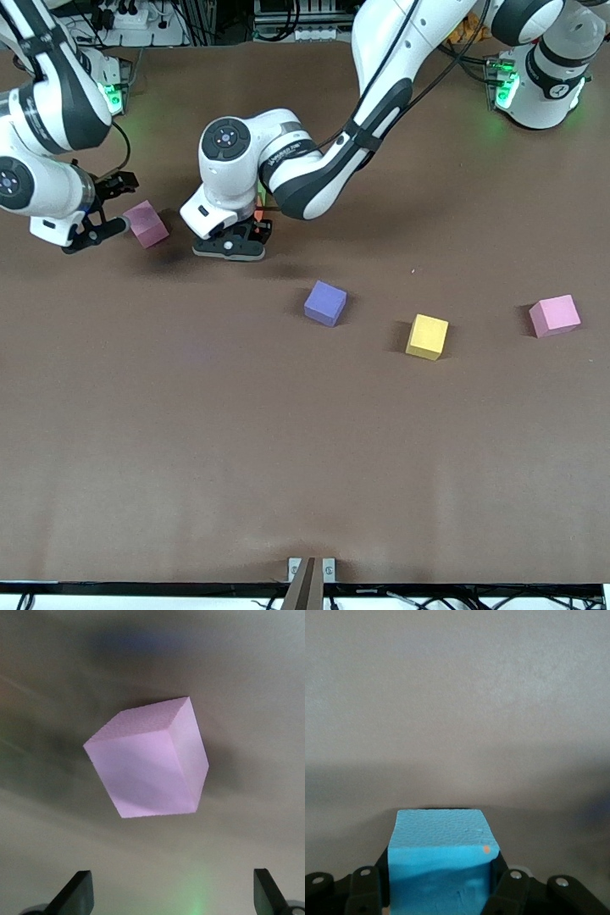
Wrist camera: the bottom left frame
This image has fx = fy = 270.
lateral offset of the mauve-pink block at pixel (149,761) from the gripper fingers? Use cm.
1.5 cm left to line up with the mauve-pink block at pixel (149,761).
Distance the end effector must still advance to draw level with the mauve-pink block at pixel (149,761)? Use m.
I'd say 0.011 m.
